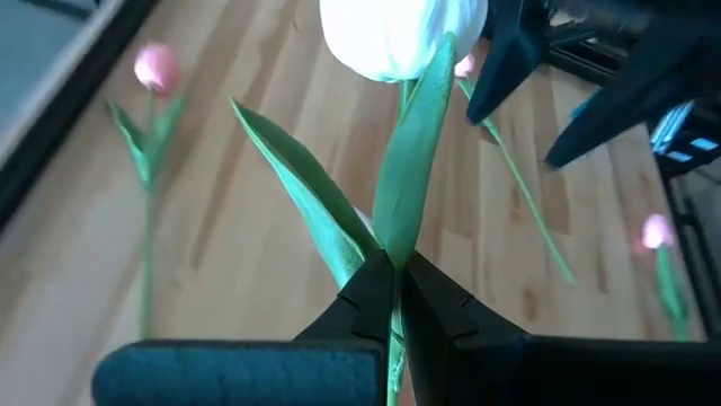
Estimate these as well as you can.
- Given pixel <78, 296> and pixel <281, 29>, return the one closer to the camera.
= pixel <78, 296>
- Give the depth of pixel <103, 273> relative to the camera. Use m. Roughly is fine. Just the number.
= 0.28
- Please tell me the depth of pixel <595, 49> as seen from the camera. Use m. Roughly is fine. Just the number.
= 0.62
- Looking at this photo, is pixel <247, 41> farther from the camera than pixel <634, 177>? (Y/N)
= N
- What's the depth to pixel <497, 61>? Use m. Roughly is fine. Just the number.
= 0.21
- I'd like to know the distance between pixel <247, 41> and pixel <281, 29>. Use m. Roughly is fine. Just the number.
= 0.05
